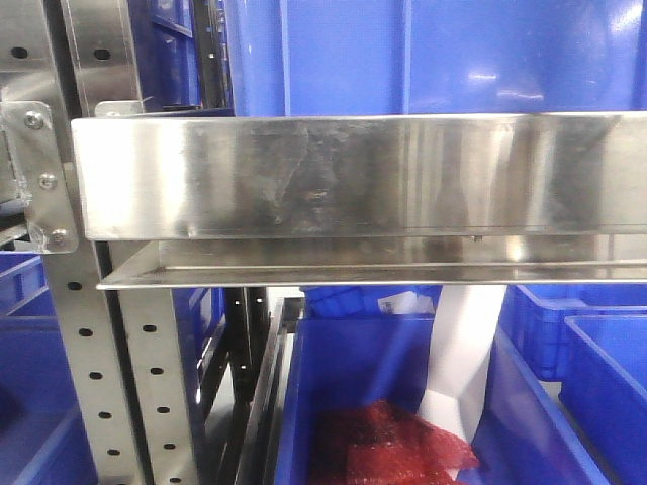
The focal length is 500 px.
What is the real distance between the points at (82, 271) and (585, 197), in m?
0.40
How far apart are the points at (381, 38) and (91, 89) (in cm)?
24.2
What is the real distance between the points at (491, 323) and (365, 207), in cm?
63.3
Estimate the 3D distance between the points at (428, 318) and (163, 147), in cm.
71.2
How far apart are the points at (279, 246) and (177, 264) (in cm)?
6.8
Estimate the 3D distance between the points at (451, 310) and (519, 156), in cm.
63.2
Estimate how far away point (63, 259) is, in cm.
43.6
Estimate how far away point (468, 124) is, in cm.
27.5
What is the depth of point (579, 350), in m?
0.86
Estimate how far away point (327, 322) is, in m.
0.91
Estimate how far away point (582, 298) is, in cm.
135.8
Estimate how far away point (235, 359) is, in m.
1.28
